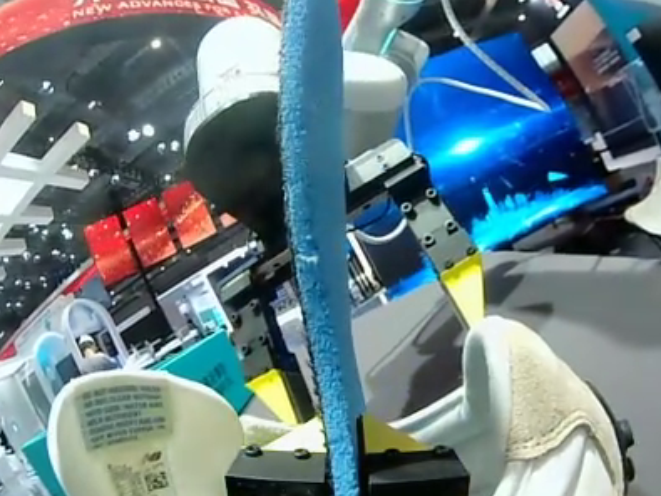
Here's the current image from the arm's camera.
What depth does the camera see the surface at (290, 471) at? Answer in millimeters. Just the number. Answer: 72
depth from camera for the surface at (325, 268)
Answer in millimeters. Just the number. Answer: 72
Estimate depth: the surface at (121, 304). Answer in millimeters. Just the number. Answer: 5496
